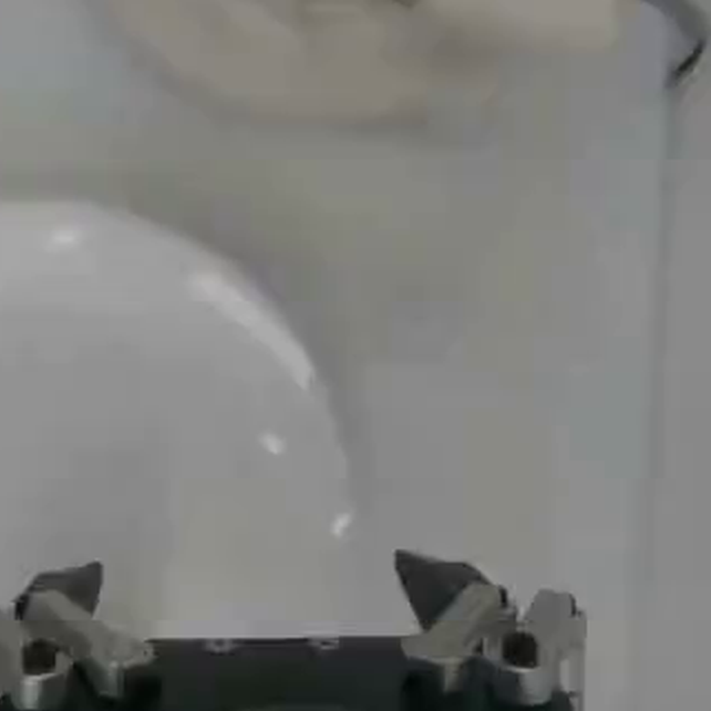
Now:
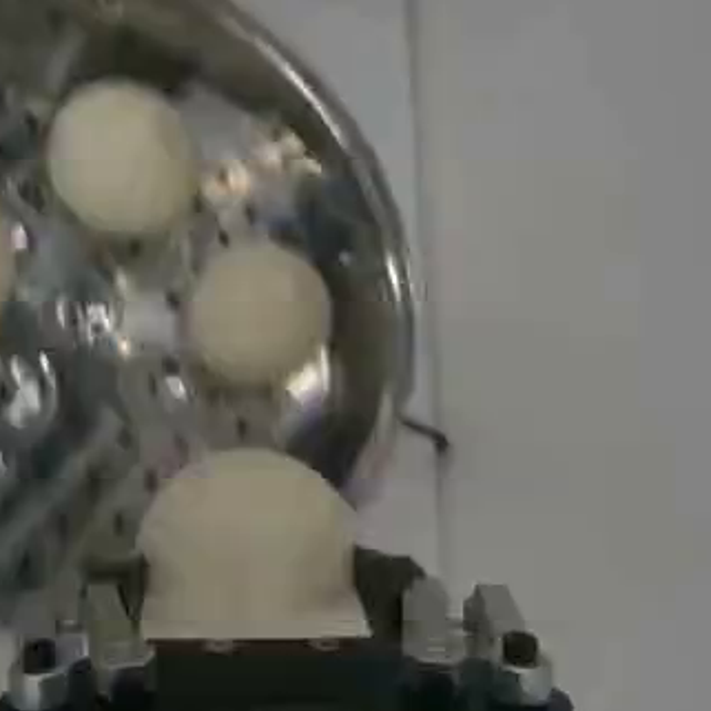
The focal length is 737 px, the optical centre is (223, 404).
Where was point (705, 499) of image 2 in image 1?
out of view
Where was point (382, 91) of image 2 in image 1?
out of view
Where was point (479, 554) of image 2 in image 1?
out of view
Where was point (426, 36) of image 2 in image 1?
out of view
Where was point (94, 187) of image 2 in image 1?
out of view
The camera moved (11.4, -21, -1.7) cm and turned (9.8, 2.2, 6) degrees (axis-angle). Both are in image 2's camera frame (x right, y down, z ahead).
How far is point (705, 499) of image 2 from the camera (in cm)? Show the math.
Same point in image 1: out of view, so can't triangulate
Estimated depth ≈ 37.2 cm
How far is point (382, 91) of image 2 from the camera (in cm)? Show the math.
Same point in image 1: out of view, so can't triangulate
Estimated depth ≈ 62.5 cm
